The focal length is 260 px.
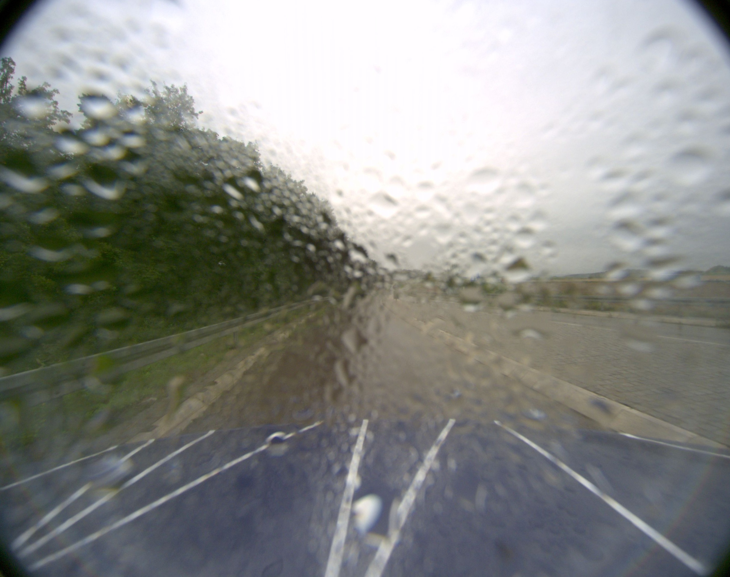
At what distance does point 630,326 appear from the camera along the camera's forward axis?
11.1 metres

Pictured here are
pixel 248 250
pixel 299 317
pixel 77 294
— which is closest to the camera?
pixel 77 294

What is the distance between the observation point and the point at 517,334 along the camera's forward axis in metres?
6.99

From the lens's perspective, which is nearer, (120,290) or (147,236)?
(120,290)

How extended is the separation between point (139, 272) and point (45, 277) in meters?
2.60

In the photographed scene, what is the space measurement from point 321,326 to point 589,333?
9177 mm

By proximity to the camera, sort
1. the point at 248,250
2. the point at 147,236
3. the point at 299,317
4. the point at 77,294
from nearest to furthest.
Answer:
the point at 77,294, the point at 147,236, the point at 299,317, the point at 248,250

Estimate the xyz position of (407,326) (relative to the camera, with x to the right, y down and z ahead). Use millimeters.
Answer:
(1655, 1395, 10256)

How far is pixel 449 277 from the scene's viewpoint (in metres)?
40.0

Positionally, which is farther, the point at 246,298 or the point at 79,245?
the point at 246,298

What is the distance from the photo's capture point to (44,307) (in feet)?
19.5

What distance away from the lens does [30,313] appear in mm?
6063

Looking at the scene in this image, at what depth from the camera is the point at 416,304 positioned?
19898 millimetres

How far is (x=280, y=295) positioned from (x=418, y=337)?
41.8 feet

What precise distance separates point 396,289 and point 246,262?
12.6m

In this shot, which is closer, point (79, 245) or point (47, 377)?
point (47, 377)

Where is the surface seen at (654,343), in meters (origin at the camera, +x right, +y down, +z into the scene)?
(6.27, 1.13, 5.58)

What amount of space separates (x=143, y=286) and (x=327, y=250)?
23661mm

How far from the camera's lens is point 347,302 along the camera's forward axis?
29.3 metres

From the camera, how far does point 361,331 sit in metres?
9.69

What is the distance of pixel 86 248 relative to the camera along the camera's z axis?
7.18 metres

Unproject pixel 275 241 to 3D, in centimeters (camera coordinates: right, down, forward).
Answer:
(-674, -371, 1898)

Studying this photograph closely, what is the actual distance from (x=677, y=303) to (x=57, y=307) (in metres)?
20.2
